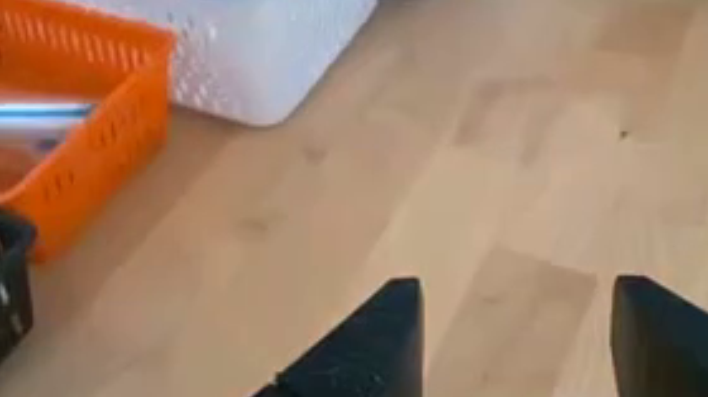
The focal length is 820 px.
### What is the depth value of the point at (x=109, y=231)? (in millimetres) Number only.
376

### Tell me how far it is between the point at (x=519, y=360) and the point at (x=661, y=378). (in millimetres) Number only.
236

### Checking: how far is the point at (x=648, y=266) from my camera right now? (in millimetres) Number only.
340

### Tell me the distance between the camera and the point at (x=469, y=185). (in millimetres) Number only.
380

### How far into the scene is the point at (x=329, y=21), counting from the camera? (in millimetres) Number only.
416

